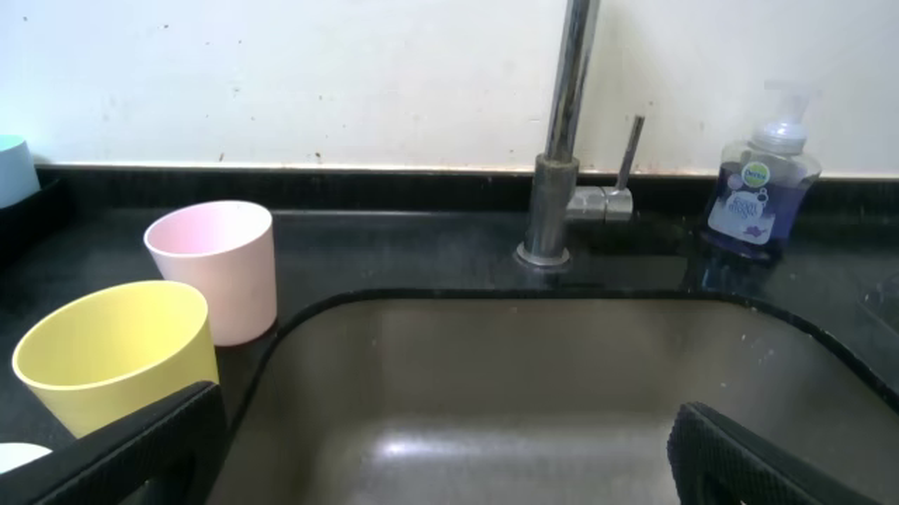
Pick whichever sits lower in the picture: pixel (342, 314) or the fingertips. the fingertips
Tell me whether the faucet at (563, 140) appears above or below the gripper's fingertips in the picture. above
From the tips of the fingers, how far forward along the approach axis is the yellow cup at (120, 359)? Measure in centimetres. 11.0
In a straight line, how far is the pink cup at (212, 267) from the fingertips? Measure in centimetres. 23.3
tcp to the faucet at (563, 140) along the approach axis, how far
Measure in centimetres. 31.3
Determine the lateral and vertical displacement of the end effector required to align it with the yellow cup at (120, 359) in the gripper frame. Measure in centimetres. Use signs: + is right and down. (-17.5, 8.8)
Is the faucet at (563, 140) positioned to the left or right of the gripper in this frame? right
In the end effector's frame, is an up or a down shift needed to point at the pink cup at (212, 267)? down
